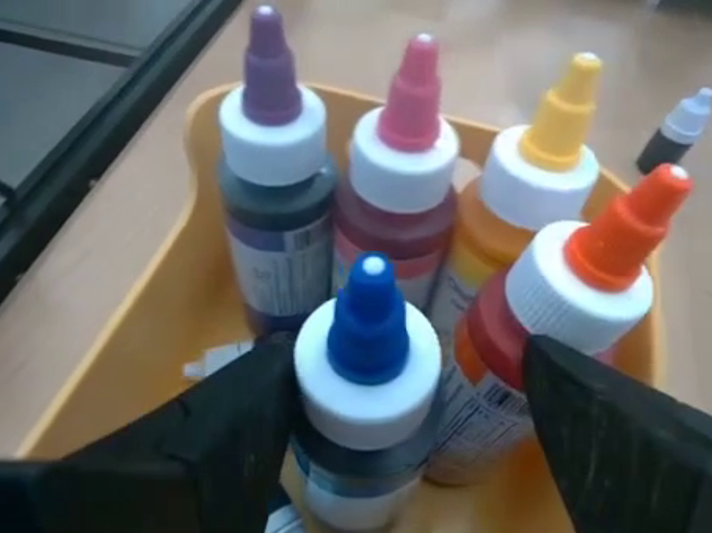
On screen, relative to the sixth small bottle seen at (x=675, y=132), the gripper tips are lower.
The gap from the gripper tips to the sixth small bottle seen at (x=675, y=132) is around 22.4 cm.
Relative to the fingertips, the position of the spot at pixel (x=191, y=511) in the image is lower.
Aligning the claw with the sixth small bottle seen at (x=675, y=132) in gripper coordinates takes 14.2 cm to the right and 3.7 cm up.
